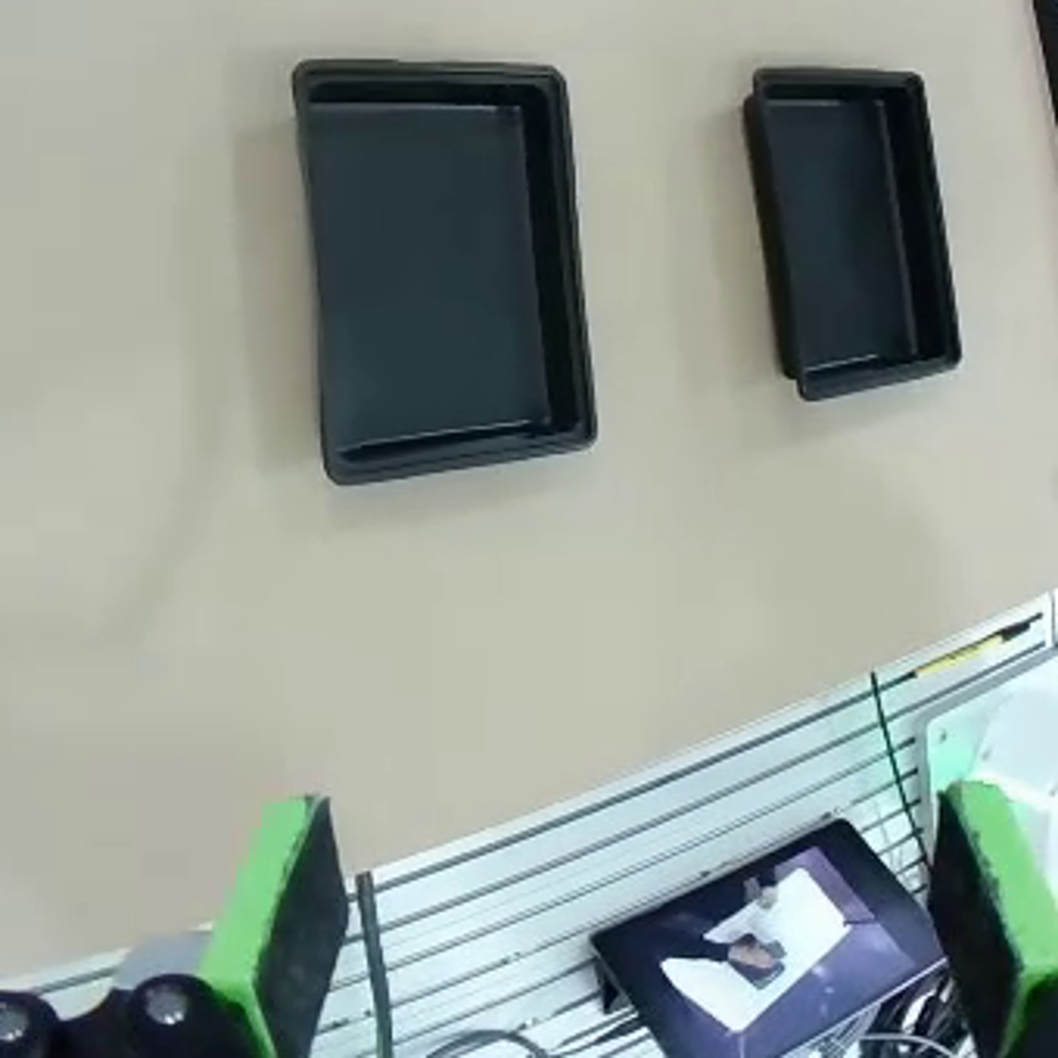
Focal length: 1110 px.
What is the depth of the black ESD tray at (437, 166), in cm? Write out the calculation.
True size: about 19.0 cm
Edge pixels: (429, 66), (461, 466)
Size in pixels = sqrt((461 - 429)^2 + (466 - 66)^2) = 401 px
Distance from the camera = focal length * true size / size in pixels = 1110 * 19.0 / 401 = 52.6 cm
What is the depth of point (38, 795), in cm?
44.2
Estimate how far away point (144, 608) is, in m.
0.47
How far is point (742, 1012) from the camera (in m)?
0.72
